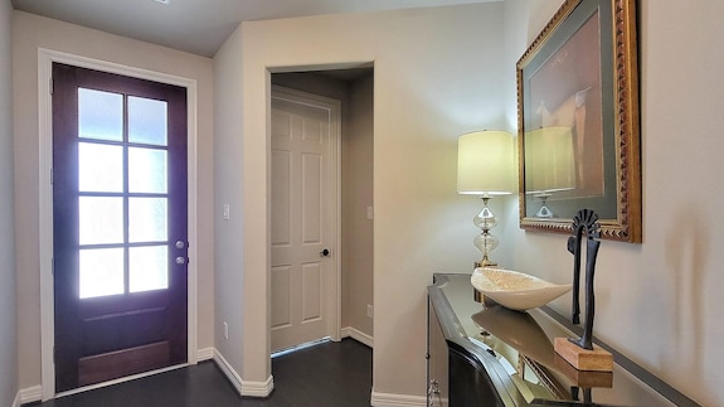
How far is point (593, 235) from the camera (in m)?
0.771
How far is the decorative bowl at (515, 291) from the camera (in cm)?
112.2
